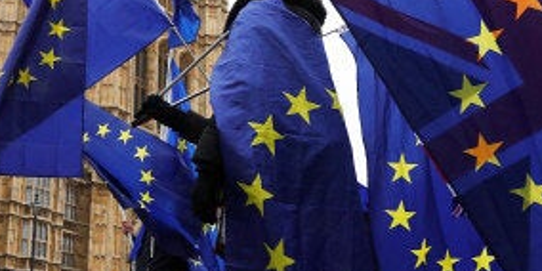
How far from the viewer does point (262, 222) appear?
239 cm

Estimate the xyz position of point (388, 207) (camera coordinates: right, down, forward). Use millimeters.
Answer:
(617, 377, 3299)

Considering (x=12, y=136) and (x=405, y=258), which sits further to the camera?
(x=12, y=136)

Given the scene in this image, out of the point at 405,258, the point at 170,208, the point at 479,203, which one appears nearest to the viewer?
the point at 479,203

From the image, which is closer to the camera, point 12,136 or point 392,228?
point 392,228

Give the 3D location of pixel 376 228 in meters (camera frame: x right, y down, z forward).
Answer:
(0.54, 0.48, 3.22)

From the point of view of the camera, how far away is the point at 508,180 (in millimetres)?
2317

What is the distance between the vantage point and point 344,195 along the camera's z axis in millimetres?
2568

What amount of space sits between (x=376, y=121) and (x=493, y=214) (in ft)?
4.24

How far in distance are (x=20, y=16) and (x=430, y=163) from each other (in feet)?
154

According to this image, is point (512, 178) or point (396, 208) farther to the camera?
point (396, 208)

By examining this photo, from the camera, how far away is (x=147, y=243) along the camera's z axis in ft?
17.4

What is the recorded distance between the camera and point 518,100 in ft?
7.84

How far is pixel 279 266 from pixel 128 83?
4059 centimetres

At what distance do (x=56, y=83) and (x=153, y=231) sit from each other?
1.37 m

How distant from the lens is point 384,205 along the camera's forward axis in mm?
3295

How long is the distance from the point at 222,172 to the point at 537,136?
122cm

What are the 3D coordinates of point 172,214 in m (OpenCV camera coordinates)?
(-0.74, 0.60, 4.74)

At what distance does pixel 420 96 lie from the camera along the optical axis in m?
2.46

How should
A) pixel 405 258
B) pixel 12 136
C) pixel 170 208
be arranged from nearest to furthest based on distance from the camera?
pixel 405 258, pixel 12 136, pixel 170 208

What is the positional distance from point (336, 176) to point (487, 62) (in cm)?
74

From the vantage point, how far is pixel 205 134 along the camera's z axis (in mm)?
2569

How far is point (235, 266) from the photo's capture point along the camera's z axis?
7.77ft
